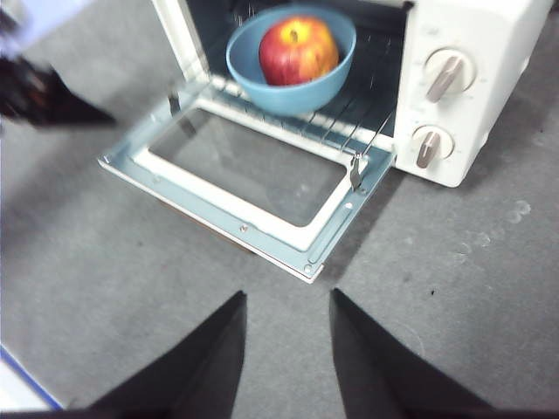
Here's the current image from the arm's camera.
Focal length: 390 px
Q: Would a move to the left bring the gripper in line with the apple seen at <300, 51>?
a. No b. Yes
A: a. No
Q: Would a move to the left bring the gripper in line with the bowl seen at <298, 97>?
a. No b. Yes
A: a. No
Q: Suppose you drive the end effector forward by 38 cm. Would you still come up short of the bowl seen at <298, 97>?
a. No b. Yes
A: a. No
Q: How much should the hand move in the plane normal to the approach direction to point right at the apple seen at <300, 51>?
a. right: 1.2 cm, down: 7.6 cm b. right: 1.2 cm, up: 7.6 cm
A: b. right: 1.2 cm, up: 7.6 cm
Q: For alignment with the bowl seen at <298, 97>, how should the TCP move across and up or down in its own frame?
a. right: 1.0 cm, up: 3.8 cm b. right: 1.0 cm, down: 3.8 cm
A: a. right: 1.0 cm, up: 3.8 cm
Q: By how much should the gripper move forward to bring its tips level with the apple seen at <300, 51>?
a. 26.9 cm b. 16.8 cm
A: a. 26.9 cm
